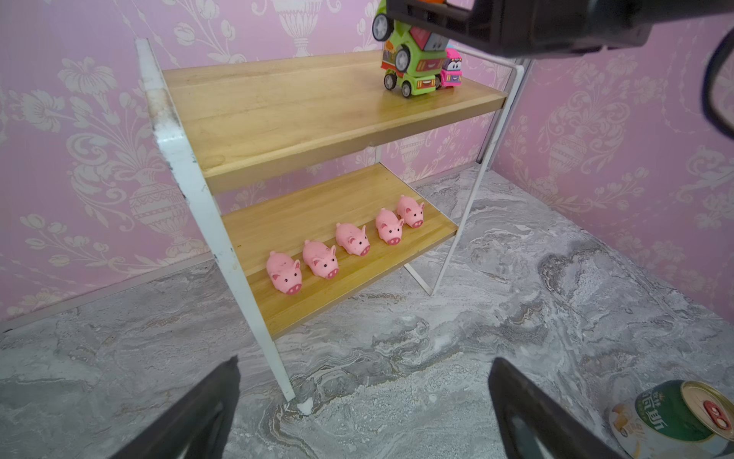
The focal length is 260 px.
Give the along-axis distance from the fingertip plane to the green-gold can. 9.6 cm.
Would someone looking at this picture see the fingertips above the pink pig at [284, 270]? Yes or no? No.
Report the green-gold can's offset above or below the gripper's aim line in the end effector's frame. 23.9 cm down.
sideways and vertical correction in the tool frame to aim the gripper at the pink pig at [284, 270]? 8.5 cm left and 7.5 cm down.
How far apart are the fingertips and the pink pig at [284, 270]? 19.8 cm.
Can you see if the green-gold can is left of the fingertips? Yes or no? No.
